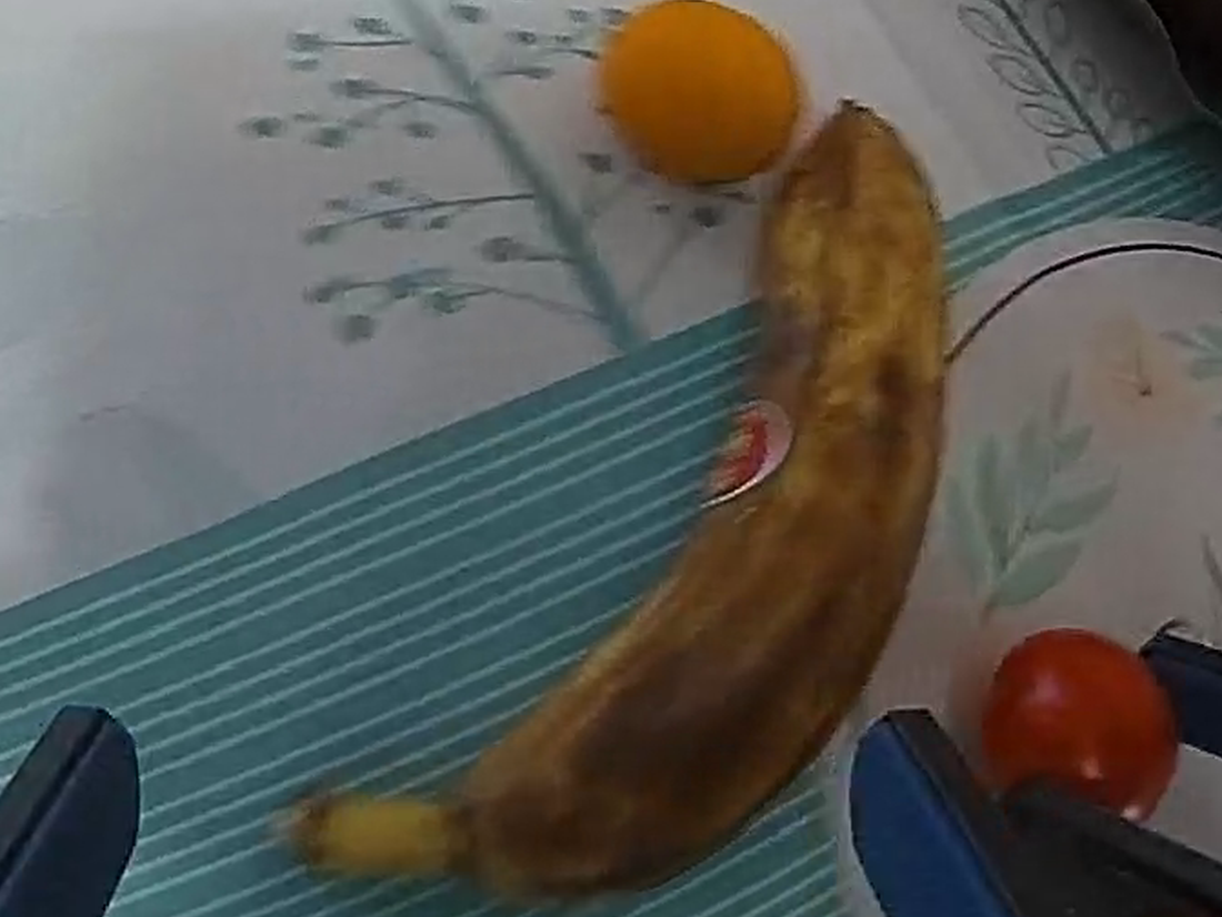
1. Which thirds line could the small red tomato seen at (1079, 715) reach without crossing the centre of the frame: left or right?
right
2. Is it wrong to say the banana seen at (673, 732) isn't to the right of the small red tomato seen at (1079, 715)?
no
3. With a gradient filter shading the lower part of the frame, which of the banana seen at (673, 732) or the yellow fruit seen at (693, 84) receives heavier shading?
the banana
